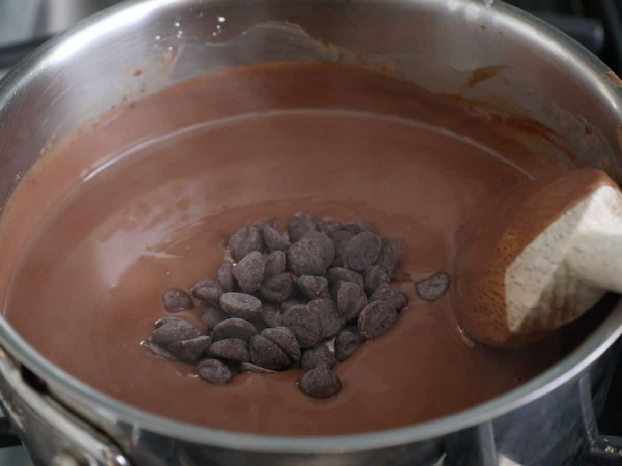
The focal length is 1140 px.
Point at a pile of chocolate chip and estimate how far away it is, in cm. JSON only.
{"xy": [288, 302], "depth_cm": 35.2}
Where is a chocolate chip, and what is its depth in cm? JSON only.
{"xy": [173, 330], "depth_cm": 33.4}
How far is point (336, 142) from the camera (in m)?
0.419
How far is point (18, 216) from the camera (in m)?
0.378
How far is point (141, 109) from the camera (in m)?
0.416
